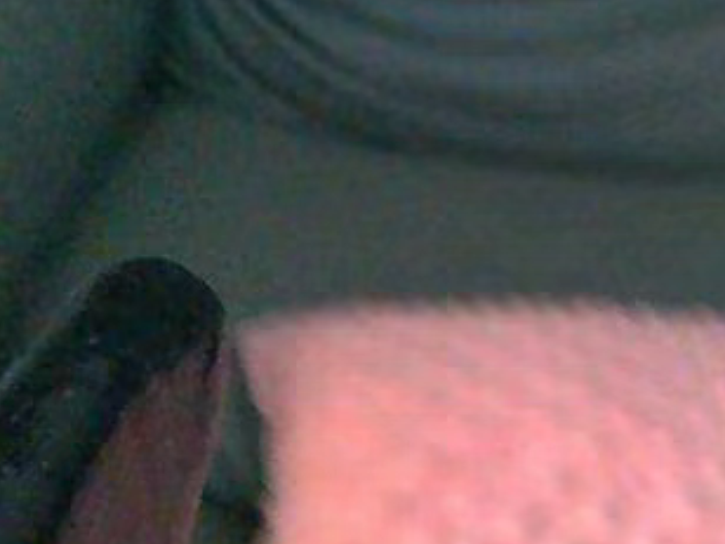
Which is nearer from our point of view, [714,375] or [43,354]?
[43,354]

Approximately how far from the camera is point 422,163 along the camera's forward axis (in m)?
0.591

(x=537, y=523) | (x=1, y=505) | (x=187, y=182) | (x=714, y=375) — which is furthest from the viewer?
(x=187, y=182)

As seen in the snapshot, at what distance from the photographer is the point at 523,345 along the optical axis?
37.1 centimetres

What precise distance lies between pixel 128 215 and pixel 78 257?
4.0 cm

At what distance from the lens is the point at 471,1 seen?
0.557 metres

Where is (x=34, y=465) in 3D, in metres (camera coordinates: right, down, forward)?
(-0.022, 0.013, 0.067)

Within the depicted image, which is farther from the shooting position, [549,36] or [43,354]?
[549,36]

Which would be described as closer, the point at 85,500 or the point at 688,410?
the point at 85,500

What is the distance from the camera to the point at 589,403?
0.338 metres

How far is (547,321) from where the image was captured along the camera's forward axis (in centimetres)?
38.9

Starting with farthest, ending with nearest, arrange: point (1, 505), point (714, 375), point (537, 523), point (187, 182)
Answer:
point (187, 182)
point (714, 375)
point (537, 523)
point (1, 505)

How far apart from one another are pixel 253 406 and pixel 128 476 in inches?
14.22

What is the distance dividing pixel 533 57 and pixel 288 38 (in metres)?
0.149

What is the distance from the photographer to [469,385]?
35.3 centimetres

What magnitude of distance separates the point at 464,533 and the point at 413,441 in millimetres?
42

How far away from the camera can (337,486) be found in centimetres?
32.8

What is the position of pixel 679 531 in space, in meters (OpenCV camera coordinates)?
(0.100, 0.082, 0.294)

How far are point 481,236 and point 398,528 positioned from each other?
0.863 feet

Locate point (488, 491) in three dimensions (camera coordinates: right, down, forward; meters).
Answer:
(0.042, 0.072, 0.312)

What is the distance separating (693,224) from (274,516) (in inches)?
13.72

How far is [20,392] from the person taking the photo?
0.076 metres

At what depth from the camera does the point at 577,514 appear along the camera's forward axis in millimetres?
301
